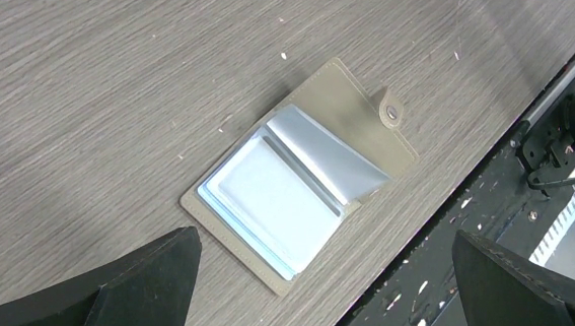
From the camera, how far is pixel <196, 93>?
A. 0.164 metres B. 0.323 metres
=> B
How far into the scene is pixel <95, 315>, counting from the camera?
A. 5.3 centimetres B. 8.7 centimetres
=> B
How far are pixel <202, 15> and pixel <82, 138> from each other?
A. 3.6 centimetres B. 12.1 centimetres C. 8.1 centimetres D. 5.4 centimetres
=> B
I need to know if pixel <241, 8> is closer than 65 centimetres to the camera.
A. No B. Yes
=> B
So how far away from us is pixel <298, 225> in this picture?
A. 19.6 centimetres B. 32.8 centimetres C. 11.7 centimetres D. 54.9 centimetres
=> B
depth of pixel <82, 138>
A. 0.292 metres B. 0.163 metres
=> A
